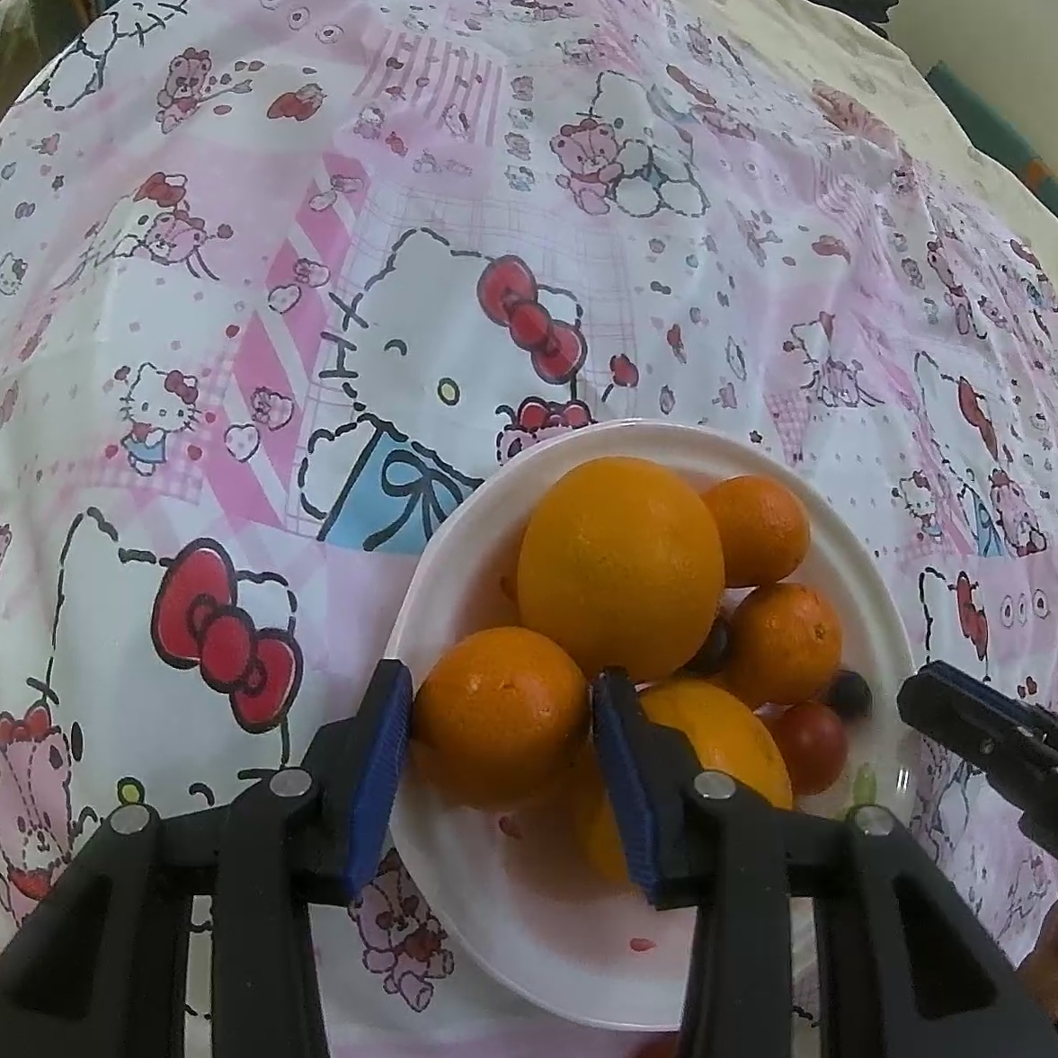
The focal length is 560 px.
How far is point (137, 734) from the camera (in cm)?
10.7
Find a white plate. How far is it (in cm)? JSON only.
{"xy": [583, 950], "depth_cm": 12.2}
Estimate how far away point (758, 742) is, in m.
0.122
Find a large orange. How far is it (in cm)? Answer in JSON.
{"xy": [618, 564], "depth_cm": 12.5}
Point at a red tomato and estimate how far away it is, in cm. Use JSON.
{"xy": [808, 734], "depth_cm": 15.4}
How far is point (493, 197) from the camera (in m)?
0.216
